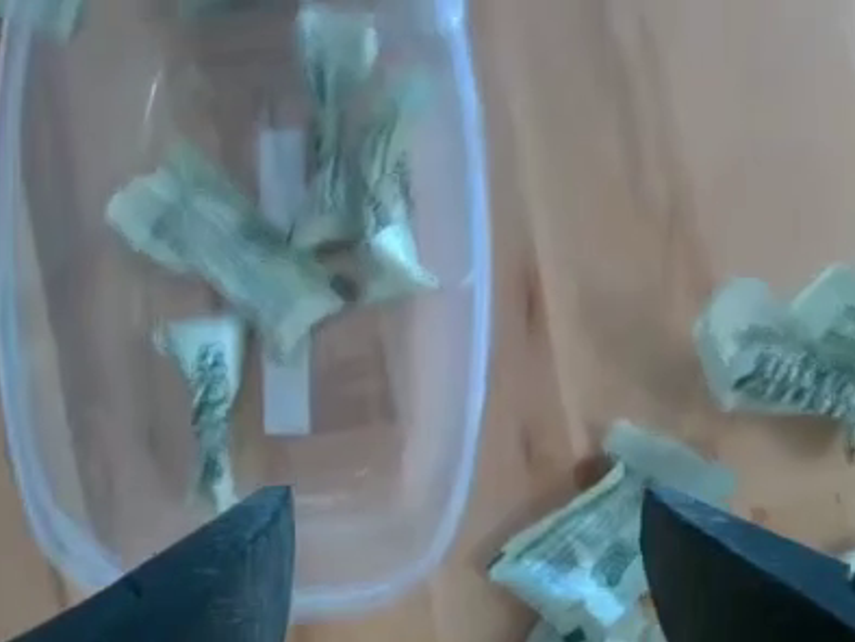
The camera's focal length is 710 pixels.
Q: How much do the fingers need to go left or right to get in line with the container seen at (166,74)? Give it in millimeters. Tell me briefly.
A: 75 mm to the left, roughly.
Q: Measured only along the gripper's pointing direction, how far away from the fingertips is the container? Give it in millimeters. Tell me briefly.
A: 107 mm along the approach axis.
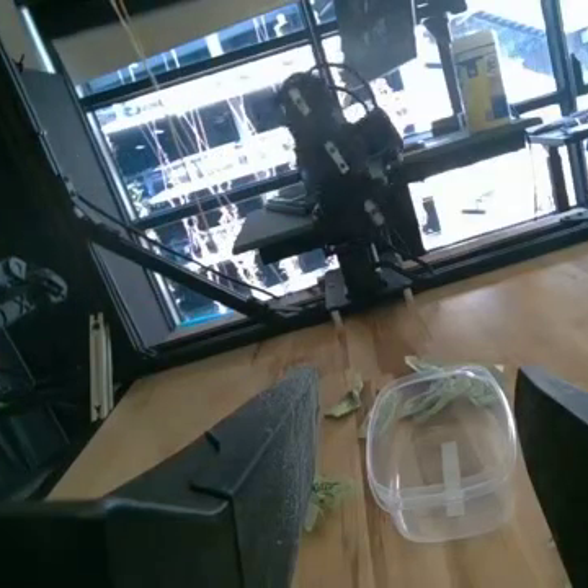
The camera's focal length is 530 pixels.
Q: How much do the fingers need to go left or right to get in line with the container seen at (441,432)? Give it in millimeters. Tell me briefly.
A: 46 mm to the right, roughly.
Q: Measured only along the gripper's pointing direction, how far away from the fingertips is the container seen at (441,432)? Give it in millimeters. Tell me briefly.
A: 263 mm along the approach axis.
